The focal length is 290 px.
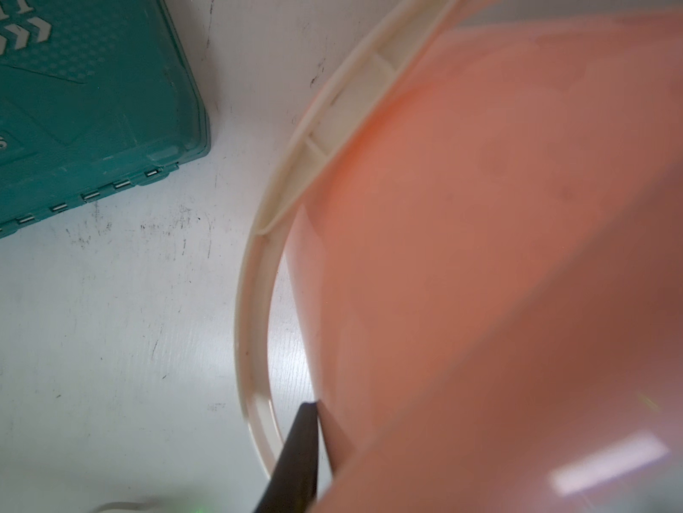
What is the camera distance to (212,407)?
0.28 meters

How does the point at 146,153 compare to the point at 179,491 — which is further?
the point at 179,491

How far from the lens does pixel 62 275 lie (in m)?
0.24

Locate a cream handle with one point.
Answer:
(252,338)

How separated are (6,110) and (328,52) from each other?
0.758 ft

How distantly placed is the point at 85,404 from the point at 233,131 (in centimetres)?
27.3

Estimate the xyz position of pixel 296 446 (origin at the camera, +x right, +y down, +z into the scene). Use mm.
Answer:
(-12, 47, 75)

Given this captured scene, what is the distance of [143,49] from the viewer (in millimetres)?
182

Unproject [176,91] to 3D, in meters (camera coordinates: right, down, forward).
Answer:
(-0.111, -0.104, 0.189)

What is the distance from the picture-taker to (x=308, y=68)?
253 millimetres

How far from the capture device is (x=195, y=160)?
24.8 centimetres

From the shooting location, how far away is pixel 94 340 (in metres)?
0.26

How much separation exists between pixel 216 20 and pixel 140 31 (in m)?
0.08

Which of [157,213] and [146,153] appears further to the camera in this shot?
[157,213]

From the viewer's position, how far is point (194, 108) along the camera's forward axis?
0.20 metres

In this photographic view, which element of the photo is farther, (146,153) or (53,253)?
(53,253)

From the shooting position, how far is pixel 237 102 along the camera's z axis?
247 mm

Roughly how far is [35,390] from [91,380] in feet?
0.15
